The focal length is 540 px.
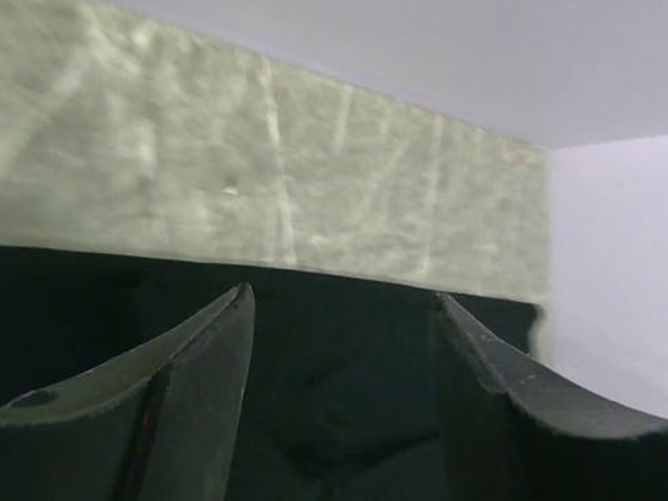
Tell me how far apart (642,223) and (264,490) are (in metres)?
0.65

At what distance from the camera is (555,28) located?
1.124 ft

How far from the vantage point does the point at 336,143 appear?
1.406 ft

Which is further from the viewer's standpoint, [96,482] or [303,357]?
[303,357]

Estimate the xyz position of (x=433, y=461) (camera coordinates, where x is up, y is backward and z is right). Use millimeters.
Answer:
(-207, -531, 98)

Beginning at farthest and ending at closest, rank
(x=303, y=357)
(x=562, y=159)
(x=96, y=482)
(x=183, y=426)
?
1. (x=562, y=159)
2. (x=303, y=357)
3. (x=183, y=426)
4. (x=96, y=482)

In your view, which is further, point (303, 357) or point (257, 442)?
point (303, 357)

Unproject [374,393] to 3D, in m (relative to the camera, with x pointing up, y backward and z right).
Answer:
(-0.119, -0.452, 0.034)

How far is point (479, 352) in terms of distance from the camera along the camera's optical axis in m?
0.10

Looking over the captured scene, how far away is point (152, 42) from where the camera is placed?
30.6 centimetres

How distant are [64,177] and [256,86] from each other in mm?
145

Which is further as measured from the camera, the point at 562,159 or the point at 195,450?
the point at 562,159

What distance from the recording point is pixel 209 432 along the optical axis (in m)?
0.11

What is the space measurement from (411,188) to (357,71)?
135 mm

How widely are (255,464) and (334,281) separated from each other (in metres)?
0.14

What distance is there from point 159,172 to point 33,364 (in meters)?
0.12

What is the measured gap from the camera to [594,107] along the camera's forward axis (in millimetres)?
561

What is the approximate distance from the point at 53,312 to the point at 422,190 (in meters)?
0.36

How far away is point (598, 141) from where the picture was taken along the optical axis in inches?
30.27

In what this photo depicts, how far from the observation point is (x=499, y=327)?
2.133 feet

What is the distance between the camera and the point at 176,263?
310mm

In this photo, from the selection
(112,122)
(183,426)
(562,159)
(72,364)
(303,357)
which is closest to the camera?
(183,426)

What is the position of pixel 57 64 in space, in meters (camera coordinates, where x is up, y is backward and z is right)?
(0.091, -0.267, -0.135)
